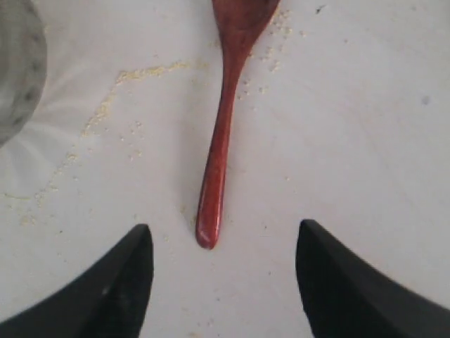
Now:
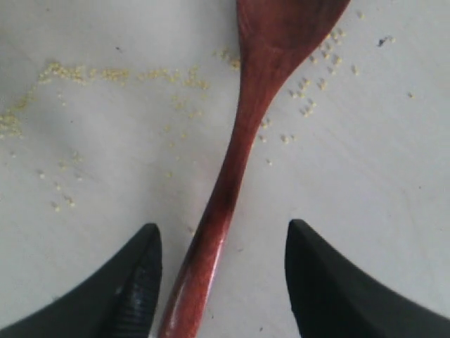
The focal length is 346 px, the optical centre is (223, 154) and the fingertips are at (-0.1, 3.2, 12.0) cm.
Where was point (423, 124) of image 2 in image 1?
[360, 59]
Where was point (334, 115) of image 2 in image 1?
[293, 67]
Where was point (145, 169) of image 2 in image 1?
[178, 127]
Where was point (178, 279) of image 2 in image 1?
[201, 189]
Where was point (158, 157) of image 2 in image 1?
[185, 118]
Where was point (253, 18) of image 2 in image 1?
[226, 16]
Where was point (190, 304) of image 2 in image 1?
[210, 206]
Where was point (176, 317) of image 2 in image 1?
[204, 217]
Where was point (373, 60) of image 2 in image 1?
[315, 24]
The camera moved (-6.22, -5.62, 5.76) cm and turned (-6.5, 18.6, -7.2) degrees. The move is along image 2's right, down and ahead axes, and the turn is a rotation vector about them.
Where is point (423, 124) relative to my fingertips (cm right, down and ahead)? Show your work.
Same point in image 1: (360, 59)
Lens distortion: small
Corrected for the turn = (360, 59) rotated by (6.5, -18.6, 7.2) degrees = (256, 35)
Disparity in x = 256 − 423 = -167 px
Pixels from centre = 256 − 223 = 33 px
Depth = (focal length × move right − pixels from centre × move ahead) / disparity = (346 × (-6.22) − 33 × 5.76) / (-167) = (-2152.12 − 190.08) / (-167) = -2342.2 / (-167) = 14.0 cm
Right of the camera = (x − centre x) × depth / focal length = (423 − 223) × 14.0 / 346 = 8.1 cm
Down from the camera = (y − centre y) × depth / focal length = (124 − 154) × 14.0 / 346 = -1.2 cm
Offset = (right, down, depth) − fingertips = (8.1, -1.2, 14.0) − (-0.1, 3.2, 12.0) = (8.2, -4.4, 2.0) cm
Would closing now pinch that exact spot? no
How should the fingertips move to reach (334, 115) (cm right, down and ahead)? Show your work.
Same point in image 1: (293, 67)
Lens distortion: small
Corrected for the turn = (293, 67) rotated by (6.5, -18.6, 7.2) degrees = (193, 28)
Disparity in x = 193 − 334 = -141 px
Pixels from centre = 193 − 223 = -30 px
Depth = (focal length × move right − pixels from centre × move ahead) / disparity = (346 × (-6.22) − (-30) × 5.76) / (-141) = (-2152.12 − (-172.8)) / (-141) = -1979.32 / (-141) = 14.0 cm
Right of the camera = (x − centre x) × depth / focal length = (334 − 223) × 14.0 / 346 = 4.5 cm
Down from the camera = (y − centre y) × depth / focal length = (115 − 154) × 14.0 / 346 = -1.6 cm
Offset = (right, down, depth) − fingertips = (4.5, -1.6, 14.0) − (-0.1, 3.2, 12.0) = (4.6, -4.8, 2.0) cm
Would closing now pinch that exact spot? no
